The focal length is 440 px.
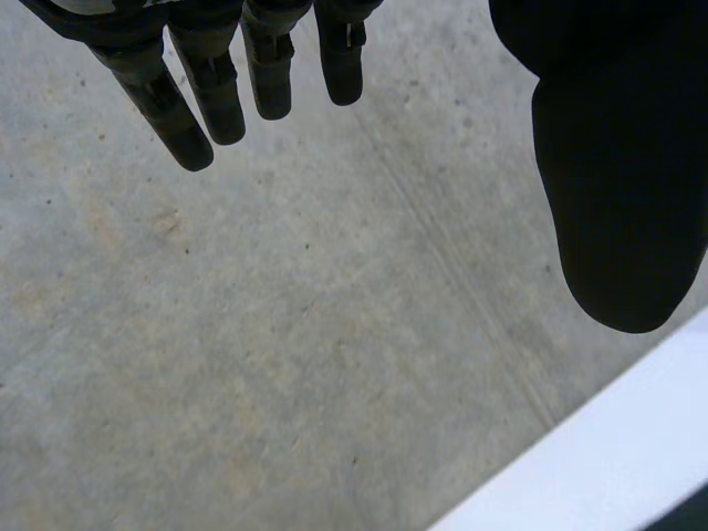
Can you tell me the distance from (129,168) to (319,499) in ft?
1.270

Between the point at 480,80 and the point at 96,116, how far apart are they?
438 millimetres

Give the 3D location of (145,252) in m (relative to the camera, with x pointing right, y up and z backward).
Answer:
(-0.210, 0.016, -0.434)

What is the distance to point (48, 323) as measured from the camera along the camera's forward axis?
407 mm

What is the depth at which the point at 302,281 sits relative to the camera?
45.8 centimetres

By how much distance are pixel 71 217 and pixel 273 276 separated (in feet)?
0.676

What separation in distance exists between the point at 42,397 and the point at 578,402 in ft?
1.824

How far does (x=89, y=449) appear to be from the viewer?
0.398 meters

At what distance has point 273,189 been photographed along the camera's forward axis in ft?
1.537

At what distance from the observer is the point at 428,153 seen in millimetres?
509

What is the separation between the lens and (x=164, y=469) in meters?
0.407

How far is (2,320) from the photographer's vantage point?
40.0 cm

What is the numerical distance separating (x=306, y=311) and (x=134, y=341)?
170 mm

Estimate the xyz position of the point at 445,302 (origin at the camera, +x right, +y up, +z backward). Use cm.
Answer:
(10.1, -3.7, -48.6)

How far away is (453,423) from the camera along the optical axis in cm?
46.9

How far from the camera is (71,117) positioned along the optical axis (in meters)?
0.440

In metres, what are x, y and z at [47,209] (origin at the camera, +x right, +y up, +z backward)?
(-0.302, 0.059, -0.422)

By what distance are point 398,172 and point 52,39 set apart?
1.281 feet
